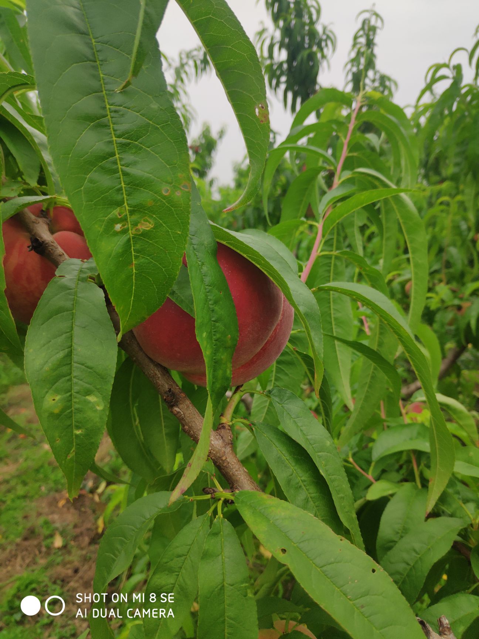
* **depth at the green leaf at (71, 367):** 23 cm.
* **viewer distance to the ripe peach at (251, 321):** 25 cm.
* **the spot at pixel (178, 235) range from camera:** 18 cm.
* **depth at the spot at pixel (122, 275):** 18 cm.
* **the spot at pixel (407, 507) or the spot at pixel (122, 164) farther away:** The spot at pixel (407, 507).
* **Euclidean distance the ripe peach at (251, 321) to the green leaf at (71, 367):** 8 cm.
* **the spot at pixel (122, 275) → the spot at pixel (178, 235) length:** 2 cm.
